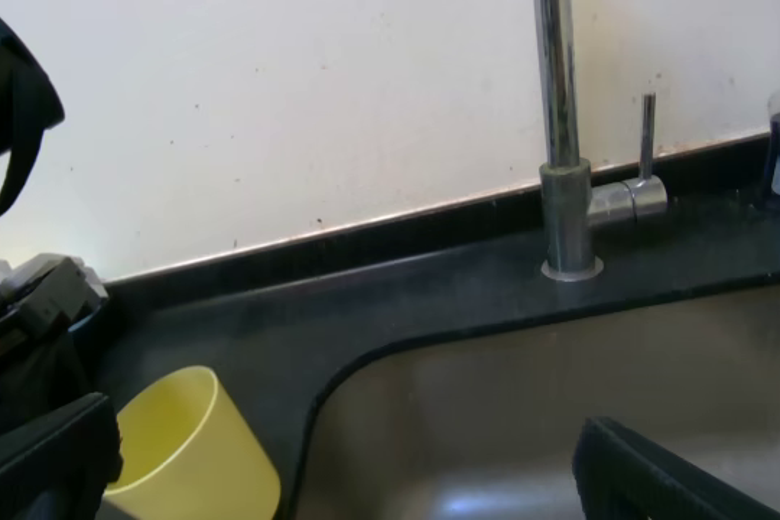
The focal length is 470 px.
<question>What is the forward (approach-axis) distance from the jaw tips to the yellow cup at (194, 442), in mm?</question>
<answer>The yellow cup at (194, 442): 79 millimeters.</answer>
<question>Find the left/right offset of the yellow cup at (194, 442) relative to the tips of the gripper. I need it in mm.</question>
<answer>70 millimeters to the left, roughly.</answer>
